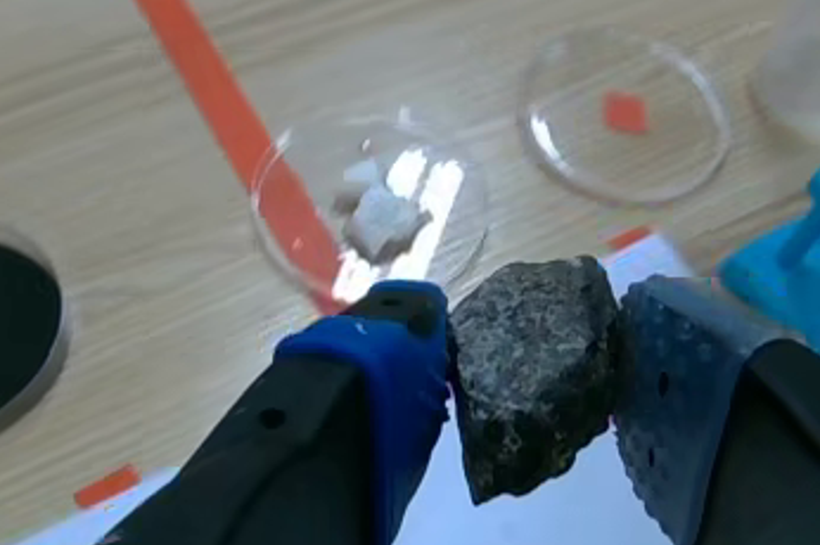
Holding the camera still, in which sideways direction must the petri dish seen at column 622, row 114 be moved to be centred in the image?
Answer:
left
Fingers open to 40 mm. Is the petri dish seen at column 622, row 114 narrow enough for them? (Y/N)
Answer:
N
